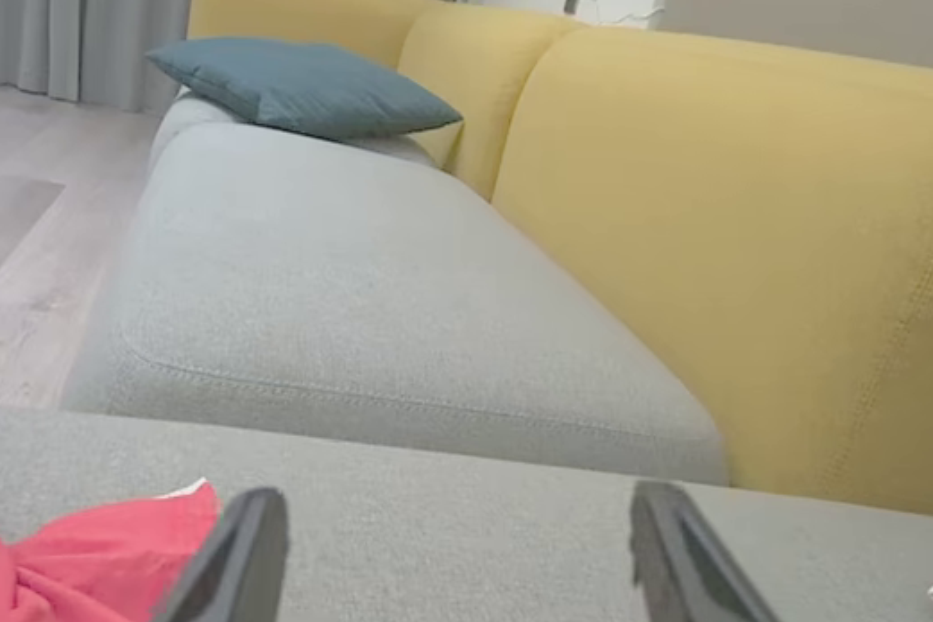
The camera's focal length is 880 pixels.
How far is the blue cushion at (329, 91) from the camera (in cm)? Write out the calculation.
Actual size ≈ 61.4 cm
Edges: (158, 67), (456, 110)
Apparent size = √((456 − 158)² + (110 − 67)²) = 301 px
Depth = focal length × actual size ÷ apparent size = 880 × 61.4 ÷ 301 = 179.5 cm
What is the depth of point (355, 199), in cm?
111.7
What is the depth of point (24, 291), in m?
1.55
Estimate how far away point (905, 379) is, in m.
0.71
